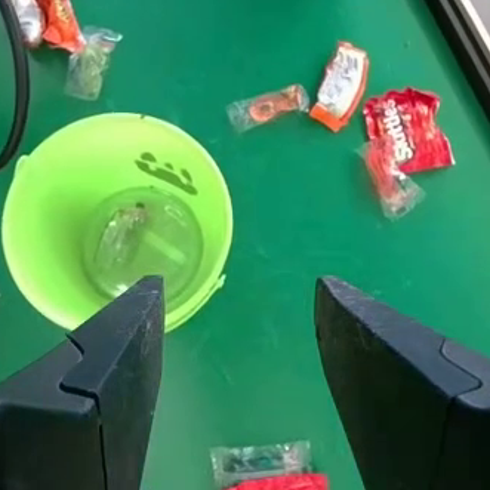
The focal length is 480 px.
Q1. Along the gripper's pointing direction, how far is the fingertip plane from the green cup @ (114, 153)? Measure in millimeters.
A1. Roughly 249 millimeters

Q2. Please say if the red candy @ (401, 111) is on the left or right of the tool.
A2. Right

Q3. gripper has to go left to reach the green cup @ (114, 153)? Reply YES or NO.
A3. YES

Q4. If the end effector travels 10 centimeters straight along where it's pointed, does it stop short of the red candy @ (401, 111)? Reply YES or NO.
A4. YES

